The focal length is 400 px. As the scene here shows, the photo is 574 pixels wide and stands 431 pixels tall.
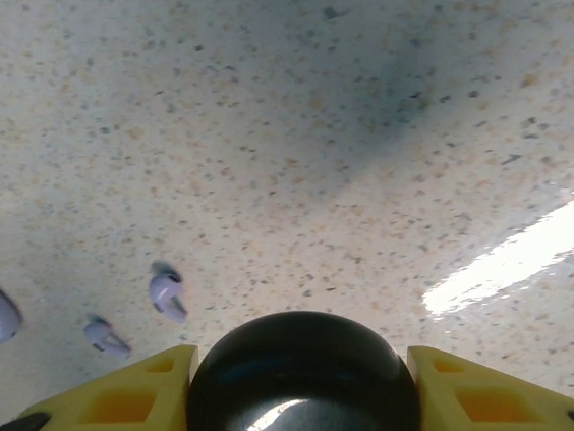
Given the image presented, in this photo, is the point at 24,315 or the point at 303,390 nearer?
the point at 303,390

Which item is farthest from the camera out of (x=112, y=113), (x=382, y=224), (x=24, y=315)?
(x=24, y=315)

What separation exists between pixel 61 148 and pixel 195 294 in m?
0.096

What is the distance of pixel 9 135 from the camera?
20.4cm

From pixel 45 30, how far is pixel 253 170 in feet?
0.333

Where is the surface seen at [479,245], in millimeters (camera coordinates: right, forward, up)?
(65, 132, -10)

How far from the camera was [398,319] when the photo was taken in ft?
0.532

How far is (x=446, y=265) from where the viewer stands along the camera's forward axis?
0.463 feet

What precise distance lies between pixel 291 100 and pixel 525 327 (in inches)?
4.58

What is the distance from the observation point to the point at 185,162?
0.167 m

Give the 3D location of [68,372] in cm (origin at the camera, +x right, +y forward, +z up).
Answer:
(-17.8, 32.6, -12.8)

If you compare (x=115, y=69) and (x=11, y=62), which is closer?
(x=115, y=69)

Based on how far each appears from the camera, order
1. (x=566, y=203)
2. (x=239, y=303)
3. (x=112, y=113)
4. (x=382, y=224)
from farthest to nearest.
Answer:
(x=239, y=303) > (x=112, y=113) > (x=382, y=224) > (x=566, y=203)

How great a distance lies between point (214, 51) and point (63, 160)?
10.8cm

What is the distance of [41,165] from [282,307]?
0.143m

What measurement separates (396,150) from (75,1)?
0.424 ft

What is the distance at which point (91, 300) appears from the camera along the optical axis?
0.253 meters

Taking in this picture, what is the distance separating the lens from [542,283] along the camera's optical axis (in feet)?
0.426

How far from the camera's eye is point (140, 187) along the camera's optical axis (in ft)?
0.605

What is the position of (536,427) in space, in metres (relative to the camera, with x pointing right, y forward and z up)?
(0.037, 0.056, -0.031)

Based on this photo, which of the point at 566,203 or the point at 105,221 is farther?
the point at 105,221

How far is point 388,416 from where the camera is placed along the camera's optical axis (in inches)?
2.77

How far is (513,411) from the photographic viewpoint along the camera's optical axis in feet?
0.205
